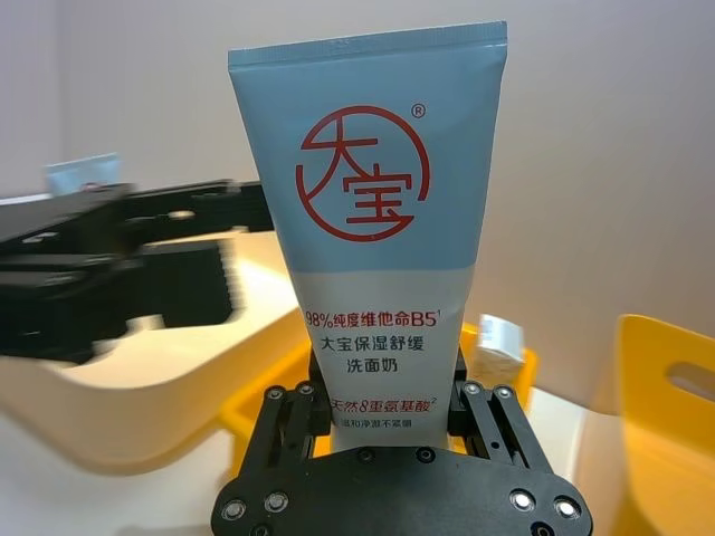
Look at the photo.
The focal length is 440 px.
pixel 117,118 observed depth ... 26.7 in
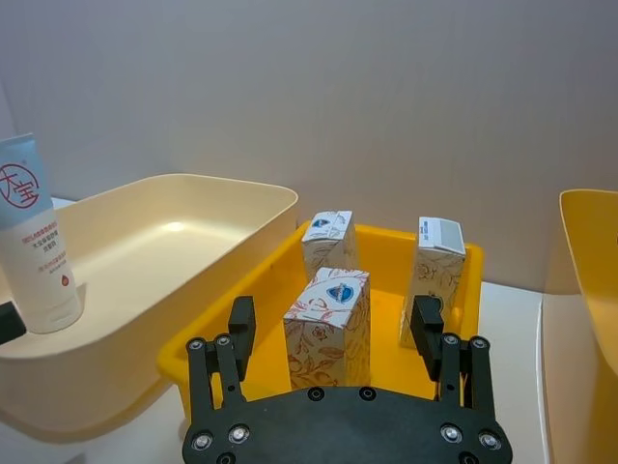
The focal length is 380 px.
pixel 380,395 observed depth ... 4.7 in
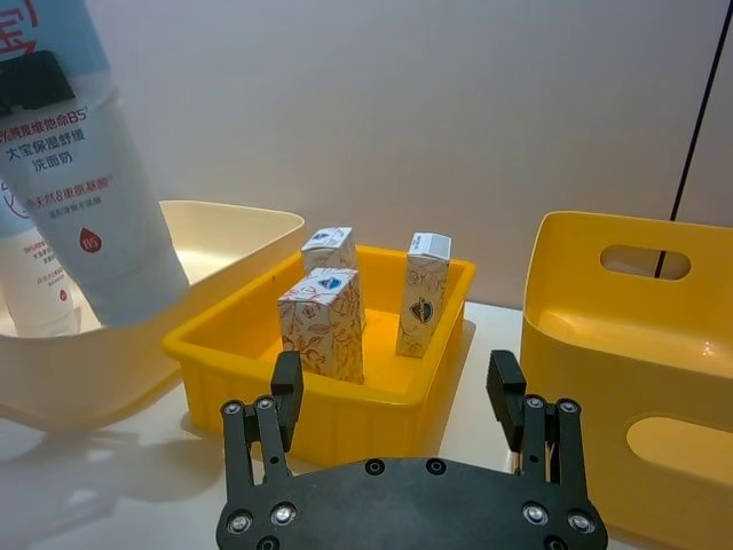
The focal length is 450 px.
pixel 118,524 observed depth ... 10.0 in
